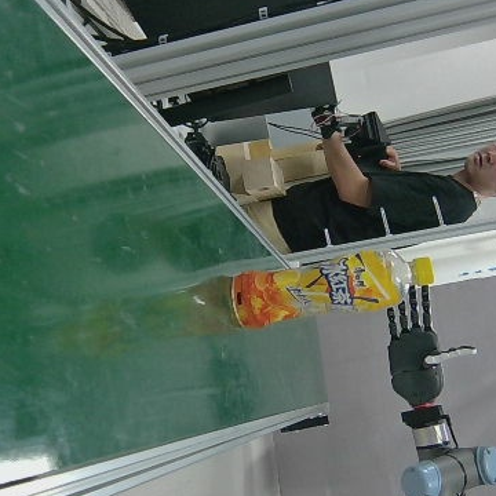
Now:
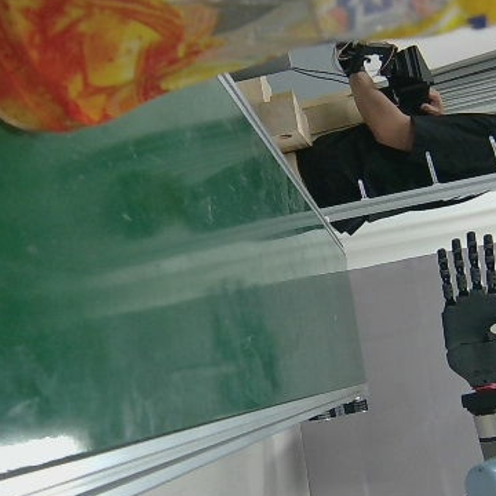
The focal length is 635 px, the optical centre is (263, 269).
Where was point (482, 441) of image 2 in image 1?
[419, 449]
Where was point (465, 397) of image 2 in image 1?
[404, 414]
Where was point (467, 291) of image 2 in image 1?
[408, 329]
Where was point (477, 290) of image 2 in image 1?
[415, 328]
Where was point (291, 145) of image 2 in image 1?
[267, 195]
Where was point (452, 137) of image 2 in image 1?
[404, 195]
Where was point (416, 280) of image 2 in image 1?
[370, 316]
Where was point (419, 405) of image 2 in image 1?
[372, 420]
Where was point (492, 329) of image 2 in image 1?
[426, 360]
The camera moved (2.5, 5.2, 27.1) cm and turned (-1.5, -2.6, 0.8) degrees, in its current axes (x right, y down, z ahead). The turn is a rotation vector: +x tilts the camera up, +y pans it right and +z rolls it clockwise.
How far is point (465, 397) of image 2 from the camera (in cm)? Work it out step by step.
In image 1: (404, 414)
Lens distortion: small
With the camera's turn undone = (404, 414) rotated by (1.5, 2.6, -0.8) degrees = (436, 396)
Disparity in x = 436 - 465 = -29 px
Pixels from centre = 436 - 263 = 173 px
Depth = (focal length * move right - pixels from centre * move ahead) / disparity = (635 * 2.5 - 173 * 27.1) / (-29) = (1587.5 - 4688.3) / (-29) = -3100.8 / (-29) = 106.9 cm
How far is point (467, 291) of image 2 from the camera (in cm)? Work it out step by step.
In image 1: (408, 329)
Lens distortion: small
With the camera's turn undone = (408, 329) rotated by (1.5, 2.6, -0.8) degrees = (439, 311)
Disparity in x = 439 - 467 = -28 px
Pixels from centre = 439 - 263 = 176 px
Depth = (focal length * move right - pixels from centre * move ahead) / disparity = (635 * 2.5 - 176 * 27.1) / (-28) = (1587.5 - 4769.6) / (-28) = -3182.1 / (-28) = 113.6 cm
